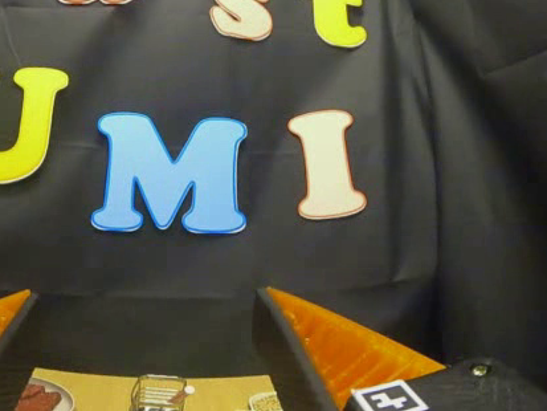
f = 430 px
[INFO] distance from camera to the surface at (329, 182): 96 centimeters
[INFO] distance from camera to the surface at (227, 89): 93 centimeters
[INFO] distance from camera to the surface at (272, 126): 95 centimeters
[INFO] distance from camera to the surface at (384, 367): 11 centimeters
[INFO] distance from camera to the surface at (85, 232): 83 centimeters
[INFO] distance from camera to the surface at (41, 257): 80 centimeters
